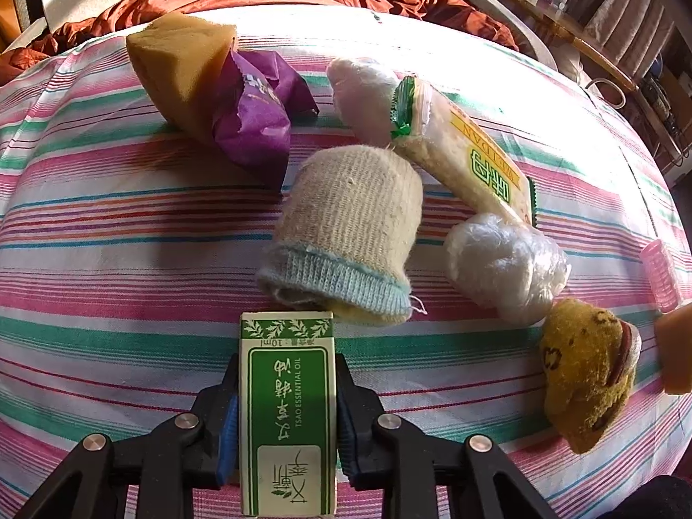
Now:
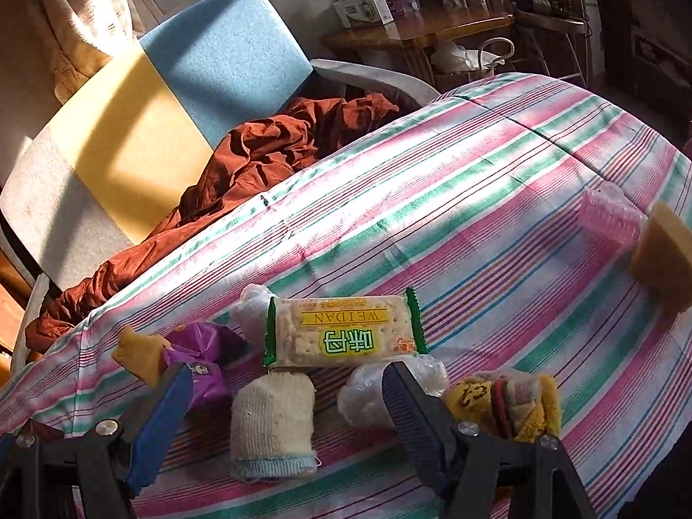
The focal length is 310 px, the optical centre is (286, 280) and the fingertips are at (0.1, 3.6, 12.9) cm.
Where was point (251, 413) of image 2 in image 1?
[355, 182]
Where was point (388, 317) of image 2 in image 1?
[519, 187]
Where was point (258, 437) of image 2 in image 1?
[358, 224]
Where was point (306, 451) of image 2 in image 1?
[406, 284]
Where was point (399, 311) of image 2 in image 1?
[526, 190]
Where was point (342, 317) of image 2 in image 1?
[486, 150]
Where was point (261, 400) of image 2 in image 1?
[378, 174]
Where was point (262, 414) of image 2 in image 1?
[375, 193]
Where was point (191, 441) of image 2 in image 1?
[174, 206]
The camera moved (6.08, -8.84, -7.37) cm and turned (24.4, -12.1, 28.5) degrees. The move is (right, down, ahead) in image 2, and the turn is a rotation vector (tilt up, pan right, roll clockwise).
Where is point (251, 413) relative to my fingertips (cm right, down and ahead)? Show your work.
Match in image 1: (355, 182)
Lens distortion: small
Corrected for the turn = (355, 182) rotated by (-24.4, 12.1, -28.5) degrees = (395, 274)
Disparity in x = 395 - 251 = 144 px
Pixels from centre = 395 - 286 = 109 px
Depth = (focal length × move right - pixels from centre × move ahead) / disparity = (310 × 6.08 - 109 × (-7.37)) / 144 = (1884.8 - (-803.33)) / 144 = 2688.13 / 144 = 18.7 cm
Right of the camera ≈ -2.3 cm
Down from the camera ≈ 8.6 cm
Offset = (right, down, depth) - fingertips = (-2.3, 8.6, 18.7) - (0.1, 3.6, 12.9) = (-2.4, 5.0, 5.8) cm
Would closing now pinch that exact spot? no
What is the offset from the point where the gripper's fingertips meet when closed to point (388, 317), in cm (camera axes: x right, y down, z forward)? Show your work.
Match in image 1: (519, 187)
Lens distortion: too large to triangulate
Depth ≈ 20.3 cm
Right of the camera ≈ 7.0 cm
Down from the camera ≈ 2.6 cm
Offset = (right, down, depth) - fingertips = (7.0, 2.6, 20.3) - (0.1, 3.6, 12.9) = (6.9, -1.0, 7.4) cm
Would closing now pinch that exact spot? no
